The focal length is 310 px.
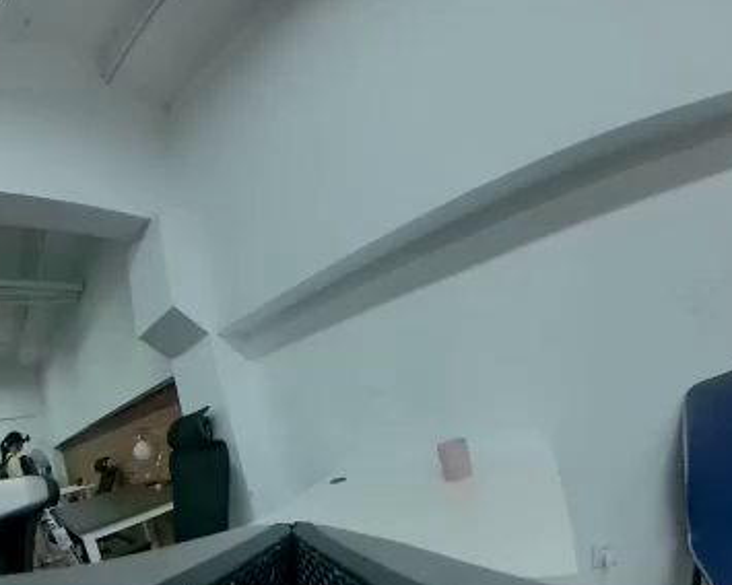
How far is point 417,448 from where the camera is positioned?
3.121 feet

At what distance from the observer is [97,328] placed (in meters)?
2.246

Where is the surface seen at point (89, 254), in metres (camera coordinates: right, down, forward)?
(-2.843, -0.583, 2.579)

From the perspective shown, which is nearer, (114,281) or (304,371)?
(304,371)

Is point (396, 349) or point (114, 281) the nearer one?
point (396, 349)

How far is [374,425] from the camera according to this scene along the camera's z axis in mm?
1033

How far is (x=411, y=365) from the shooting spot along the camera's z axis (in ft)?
3.334

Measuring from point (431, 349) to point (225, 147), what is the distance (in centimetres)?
130.1

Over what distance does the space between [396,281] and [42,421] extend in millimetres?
5951

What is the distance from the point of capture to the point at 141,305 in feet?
4.278

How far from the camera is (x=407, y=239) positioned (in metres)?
1.034

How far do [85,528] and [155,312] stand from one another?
111.9 cm

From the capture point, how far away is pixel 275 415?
123.8cm

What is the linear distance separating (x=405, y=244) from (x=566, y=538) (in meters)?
0.886

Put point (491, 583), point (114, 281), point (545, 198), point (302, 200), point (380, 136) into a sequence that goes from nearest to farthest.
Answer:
point (491, 583), point (545, 198), point (380, 136), point (302, 200), point (114, 281)

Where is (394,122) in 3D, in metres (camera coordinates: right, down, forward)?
(0.102, -0.536, 0.987)

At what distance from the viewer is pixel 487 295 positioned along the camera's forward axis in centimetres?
94.9

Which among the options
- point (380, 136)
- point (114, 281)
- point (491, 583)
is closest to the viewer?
point (491, 583)

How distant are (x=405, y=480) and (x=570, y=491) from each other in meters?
0.495

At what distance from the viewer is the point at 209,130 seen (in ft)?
4.930

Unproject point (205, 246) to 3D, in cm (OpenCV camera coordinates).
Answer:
(-73.9, -24.7, 136.8)

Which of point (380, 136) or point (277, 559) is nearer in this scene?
point (277, 559)

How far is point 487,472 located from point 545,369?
0.331m
